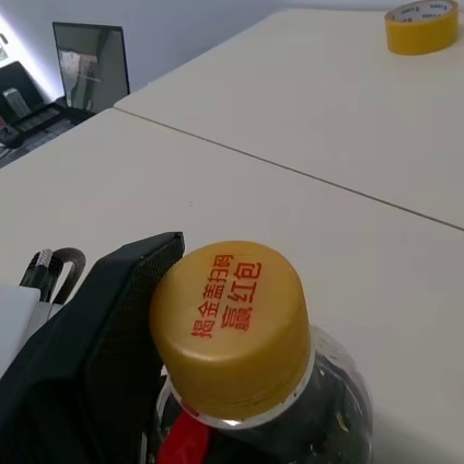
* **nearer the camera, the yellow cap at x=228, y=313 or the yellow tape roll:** yellow cap
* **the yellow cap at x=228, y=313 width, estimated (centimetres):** 2.7
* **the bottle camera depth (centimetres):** 7.6
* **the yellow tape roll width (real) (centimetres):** 8.0
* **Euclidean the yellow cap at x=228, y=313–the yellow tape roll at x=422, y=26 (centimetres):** 49.1
